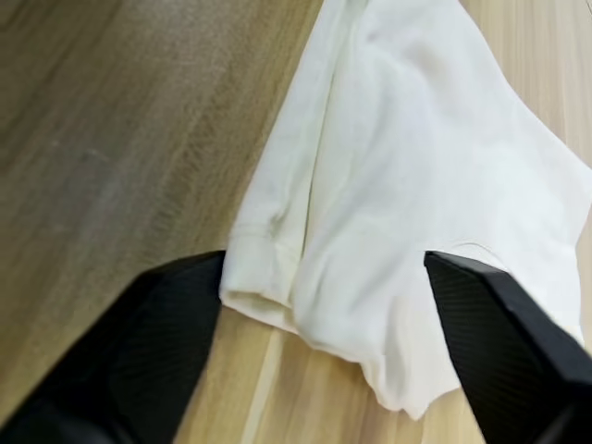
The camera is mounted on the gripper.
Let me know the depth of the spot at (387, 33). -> 5.7 in
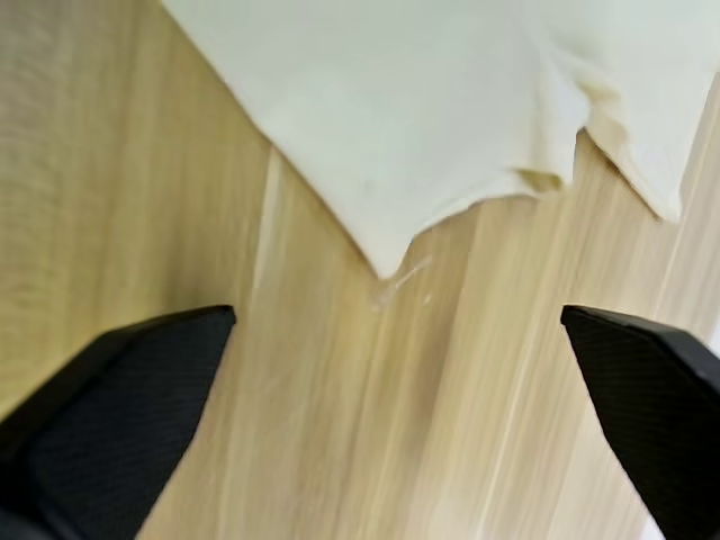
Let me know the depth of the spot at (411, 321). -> 6.0 in
